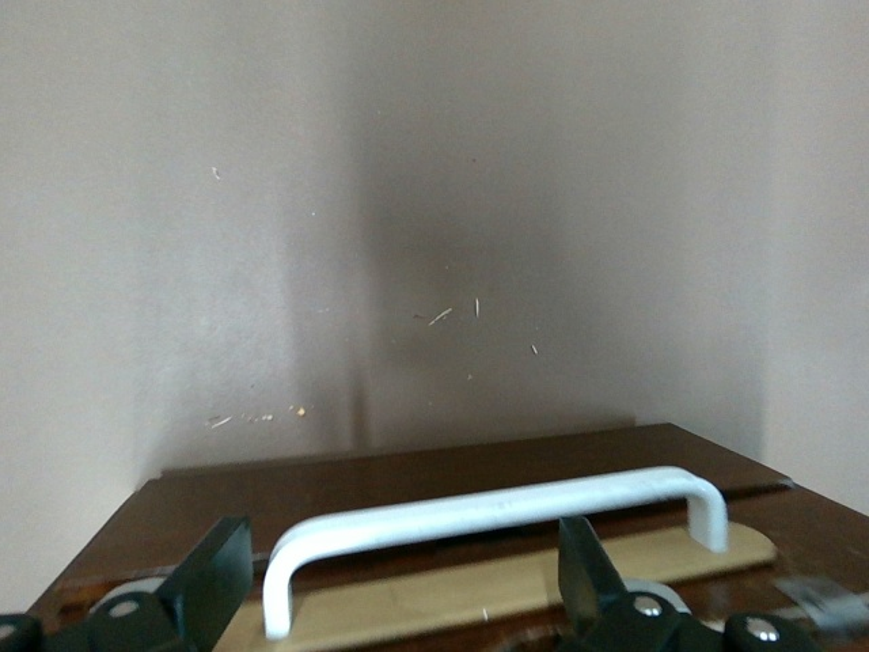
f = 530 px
In tool terms, how much left/right and up/down until the tool tip points at the white handle near column 342, row 533 in meters? No need to be exact. Number only. Count right and up as positive. (-0.02, 0.00)
